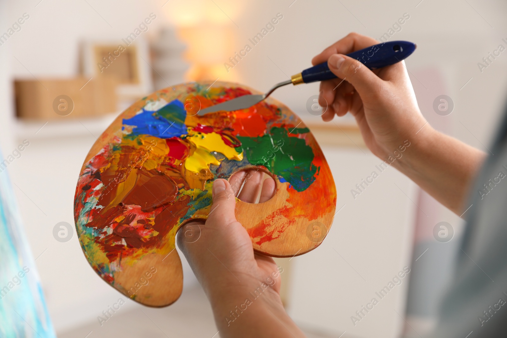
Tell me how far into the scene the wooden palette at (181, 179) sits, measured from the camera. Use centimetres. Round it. 52 centimetres.
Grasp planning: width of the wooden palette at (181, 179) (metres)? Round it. 0.26 metres.
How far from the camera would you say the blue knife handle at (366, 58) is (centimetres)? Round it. 54 centimetres.
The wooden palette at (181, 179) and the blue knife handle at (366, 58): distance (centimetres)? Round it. 23 centimetres.
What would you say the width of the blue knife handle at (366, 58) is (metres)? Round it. 0.02 metres.
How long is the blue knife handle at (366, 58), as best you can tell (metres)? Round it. 0.12 metres.
